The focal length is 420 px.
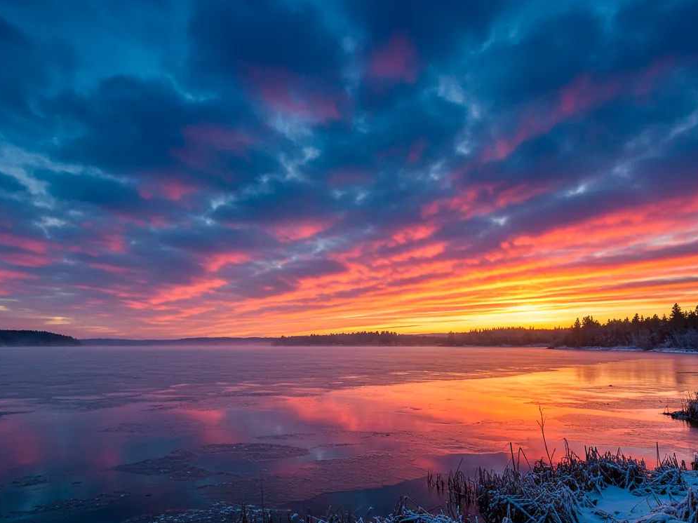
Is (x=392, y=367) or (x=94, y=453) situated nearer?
(x=94, y=453)

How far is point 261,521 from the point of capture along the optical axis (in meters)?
8.93

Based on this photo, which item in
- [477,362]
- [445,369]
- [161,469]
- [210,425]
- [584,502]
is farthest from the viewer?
[477,362]

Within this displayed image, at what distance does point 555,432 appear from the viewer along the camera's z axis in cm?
1643

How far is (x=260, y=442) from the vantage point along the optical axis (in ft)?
52.4

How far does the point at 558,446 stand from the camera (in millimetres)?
14325

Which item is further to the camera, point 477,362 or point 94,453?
point 477,362

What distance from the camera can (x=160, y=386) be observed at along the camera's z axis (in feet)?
110

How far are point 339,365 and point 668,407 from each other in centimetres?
4266

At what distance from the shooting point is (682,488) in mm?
8280

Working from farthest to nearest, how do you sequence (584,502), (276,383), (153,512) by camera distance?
1. (276,383)
2. (153,512)
3. (584,502)

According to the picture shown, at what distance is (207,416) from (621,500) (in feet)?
60.4

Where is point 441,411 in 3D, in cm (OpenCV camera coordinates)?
(506, 822, 2215)

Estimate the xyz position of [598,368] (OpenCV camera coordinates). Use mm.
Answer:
(33543, 14601, 53745)

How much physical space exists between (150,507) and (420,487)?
6571 mm

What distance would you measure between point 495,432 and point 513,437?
1.00m

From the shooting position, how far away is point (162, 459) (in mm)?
13781

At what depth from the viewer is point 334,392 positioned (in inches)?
1170

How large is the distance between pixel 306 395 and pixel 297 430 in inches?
413

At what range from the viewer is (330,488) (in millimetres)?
10814

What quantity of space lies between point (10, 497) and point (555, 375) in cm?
4617

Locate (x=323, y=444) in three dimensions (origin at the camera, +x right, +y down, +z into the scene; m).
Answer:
(-0.92, 6.90, 15.43)

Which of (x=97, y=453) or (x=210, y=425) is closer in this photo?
(x=97, y=453)
